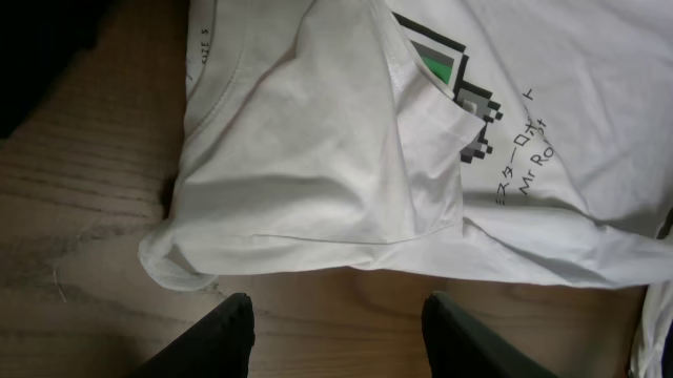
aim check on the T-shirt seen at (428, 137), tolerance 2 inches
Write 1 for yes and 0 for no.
0

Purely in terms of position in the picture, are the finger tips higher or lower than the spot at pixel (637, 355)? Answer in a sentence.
In the picture, the finger tips appear higher than the spot at pixel (637, 355).

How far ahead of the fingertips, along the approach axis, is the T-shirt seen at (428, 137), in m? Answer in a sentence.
In the pointing direction, the distance still to close between the jaws and the T-shirt seen at (428, 137) is 0.175 metres.

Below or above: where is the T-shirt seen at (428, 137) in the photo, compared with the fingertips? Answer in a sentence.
The T-shirt seen at (428, 137) appears above the fingertips in the photo.

